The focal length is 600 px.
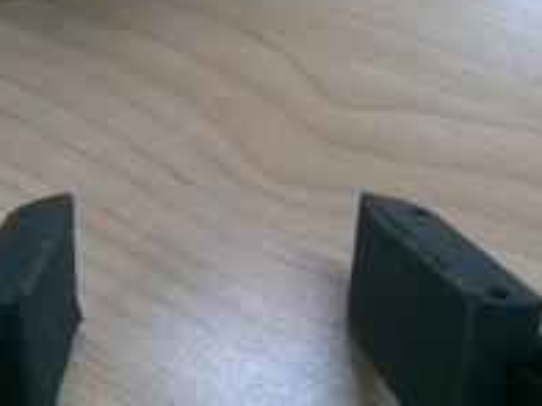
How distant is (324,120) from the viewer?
13.6cm

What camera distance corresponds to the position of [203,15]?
0.497 feet

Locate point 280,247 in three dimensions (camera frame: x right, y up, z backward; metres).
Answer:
(0.001, -0.009, -0.118)

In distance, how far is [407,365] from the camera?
8.2 cm

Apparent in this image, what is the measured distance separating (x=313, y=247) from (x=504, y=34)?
0.076 meters

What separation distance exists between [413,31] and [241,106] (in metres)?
0.048

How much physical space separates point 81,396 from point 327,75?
0.292 feet

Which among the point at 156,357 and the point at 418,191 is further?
the point at 418,191

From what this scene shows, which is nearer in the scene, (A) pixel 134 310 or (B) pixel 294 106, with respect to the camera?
(A) pixel 134 310

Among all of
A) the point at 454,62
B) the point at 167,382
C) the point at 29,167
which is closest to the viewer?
the point at 167,382

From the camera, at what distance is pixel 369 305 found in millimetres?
91

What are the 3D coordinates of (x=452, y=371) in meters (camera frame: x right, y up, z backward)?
(0.020, -0.019, -0.073)

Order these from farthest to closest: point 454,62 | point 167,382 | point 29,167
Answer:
point 454,62, point 29,167, point 167,382

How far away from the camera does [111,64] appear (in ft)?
0.462

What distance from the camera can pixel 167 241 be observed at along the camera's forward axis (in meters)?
0.117

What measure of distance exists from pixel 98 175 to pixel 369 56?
2.75 inches

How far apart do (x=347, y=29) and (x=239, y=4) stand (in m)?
0.028

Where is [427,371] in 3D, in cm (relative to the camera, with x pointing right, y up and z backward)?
(1.9, -2.1, -7.8)

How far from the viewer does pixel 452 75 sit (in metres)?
0.146

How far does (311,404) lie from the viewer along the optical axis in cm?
10.3

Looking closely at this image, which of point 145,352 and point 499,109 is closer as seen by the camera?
point 145,352

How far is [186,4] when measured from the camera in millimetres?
154
